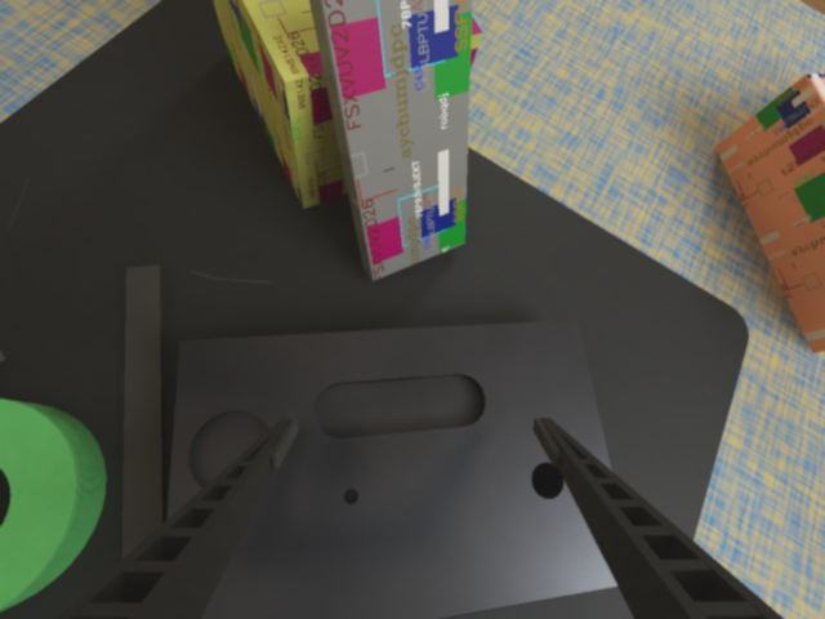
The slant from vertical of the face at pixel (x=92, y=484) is 0 deg.
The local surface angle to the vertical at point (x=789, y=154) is 0 deg.
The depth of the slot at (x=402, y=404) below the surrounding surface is 0.6 centimeters.
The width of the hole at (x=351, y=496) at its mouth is 0.5 centimeters.
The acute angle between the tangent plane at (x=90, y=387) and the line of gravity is 90 deg.
